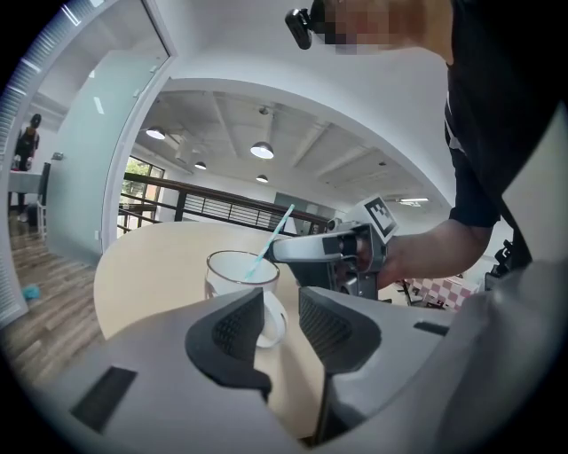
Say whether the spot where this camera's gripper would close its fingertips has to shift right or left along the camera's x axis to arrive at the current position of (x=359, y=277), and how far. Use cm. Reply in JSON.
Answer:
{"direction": "right", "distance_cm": 9.8}

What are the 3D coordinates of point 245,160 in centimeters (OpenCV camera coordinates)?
(-198.1, -332.6, 629.9)

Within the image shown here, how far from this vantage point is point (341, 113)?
1.159 m

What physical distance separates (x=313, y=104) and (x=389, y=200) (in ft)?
22.668

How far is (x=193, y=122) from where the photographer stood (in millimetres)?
3445

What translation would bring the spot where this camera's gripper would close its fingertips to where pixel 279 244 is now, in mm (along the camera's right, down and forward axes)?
(-15, -30, 61)

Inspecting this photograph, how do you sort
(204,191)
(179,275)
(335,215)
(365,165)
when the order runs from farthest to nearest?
(335,215)
(365,165)
(204,191)
(179,275)

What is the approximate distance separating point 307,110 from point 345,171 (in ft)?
16.346

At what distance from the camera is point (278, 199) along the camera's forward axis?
716.7 centimetres

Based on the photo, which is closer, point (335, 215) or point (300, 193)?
point (300, 193)

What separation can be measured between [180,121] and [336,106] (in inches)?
204.16

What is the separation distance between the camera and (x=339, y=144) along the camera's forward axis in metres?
3.987

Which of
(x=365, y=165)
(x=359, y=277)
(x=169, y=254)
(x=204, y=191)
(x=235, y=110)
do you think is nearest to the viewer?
(x=359, y=277)

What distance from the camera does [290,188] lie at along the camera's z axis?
699.5 cm

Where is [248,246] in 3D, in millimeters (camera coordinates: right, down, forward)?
(-155, 86, 560)

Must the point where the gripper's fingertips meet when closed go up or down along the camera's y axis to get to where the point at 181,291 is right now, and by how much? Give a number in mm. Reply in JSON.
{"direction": "down", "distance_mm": 65}

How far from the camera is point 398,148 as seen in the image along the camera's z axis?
1.359 m

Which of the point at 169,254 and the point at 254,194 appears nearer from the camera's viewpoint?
the point at 169,254

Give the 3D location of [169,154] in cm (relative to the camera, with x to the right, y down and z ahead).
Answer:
(-467.0, -292.4, 410.7)

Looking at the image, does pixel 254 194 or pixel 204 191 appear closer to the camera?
pixel 204 191

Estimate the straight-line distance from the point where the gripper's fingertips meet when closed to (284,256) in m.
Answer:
0.062

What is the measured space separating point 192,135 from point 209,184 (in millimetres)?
2620

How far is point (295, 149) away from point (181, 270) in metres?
6.056

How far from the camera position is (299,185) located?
704.6 centimetres

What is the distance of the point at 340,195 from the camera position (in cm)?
758.1

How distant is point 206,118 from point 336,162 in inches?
199.61

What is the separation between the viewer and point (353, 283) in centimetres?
16.7
